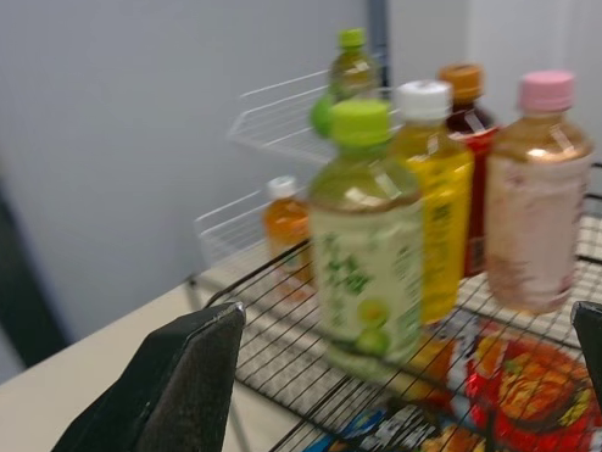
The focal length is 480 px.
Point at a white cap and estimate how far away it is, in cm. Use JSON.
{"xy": [424, 99], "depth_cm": 26.5}
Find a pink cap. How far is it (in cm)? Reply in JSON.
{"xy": [546, 90], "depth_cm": 26.4}
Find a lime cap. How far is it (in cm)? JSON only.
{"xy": [360, 121], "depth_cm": 22.0}
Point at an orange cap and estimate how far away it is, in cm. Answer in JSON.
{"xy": [462, 76], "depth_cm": 30.2}
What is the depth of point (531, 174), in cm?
27.5
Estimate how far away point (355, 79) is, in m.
0.543
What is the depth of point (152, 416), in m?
0.062
